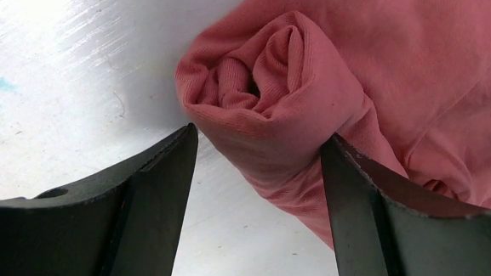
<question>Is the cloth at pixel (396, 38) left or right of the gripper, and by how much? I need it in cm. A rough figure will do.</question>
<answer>6 centimetres right</answer>
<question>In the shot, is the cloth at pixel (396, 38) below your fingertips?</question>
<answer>nope</answer>
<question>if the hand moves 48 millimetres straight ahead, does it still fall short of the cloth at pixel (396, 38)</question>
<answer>nope</answer>
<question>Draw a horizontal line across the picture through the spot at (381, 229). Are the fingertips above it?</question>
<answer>yep</answer>
